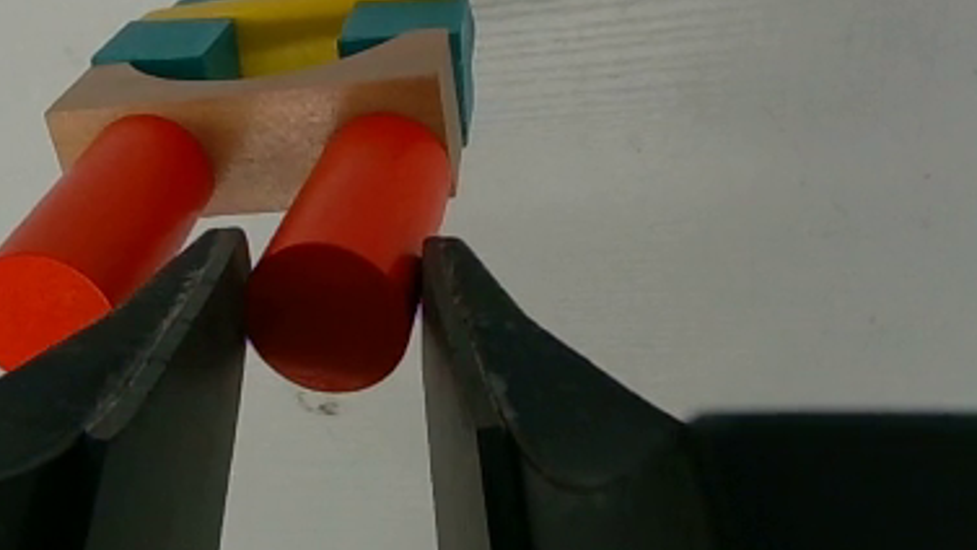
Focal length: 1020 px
sideways offset of the yellow slab from fingertips:
left 1.4 cm
fingertip-to-red cylinder at 335,284 distance:
1.3 cm
TCP to the yellow slab along tool axis:
8.2 cm
